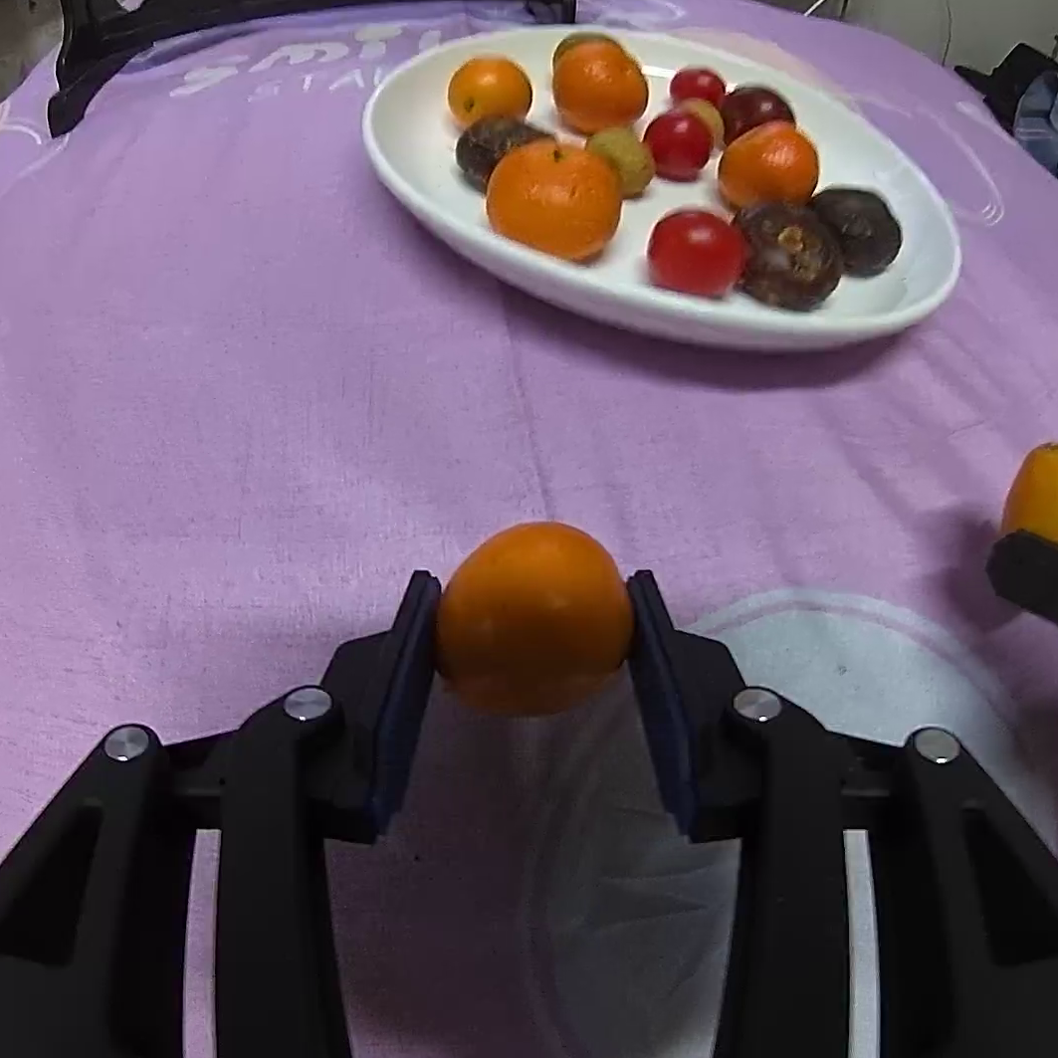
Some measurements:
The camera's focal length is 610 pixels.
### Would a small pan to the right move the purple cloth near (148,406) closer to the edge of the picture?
Yes.

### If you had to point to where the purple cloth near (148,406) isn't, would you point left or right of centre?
Right.

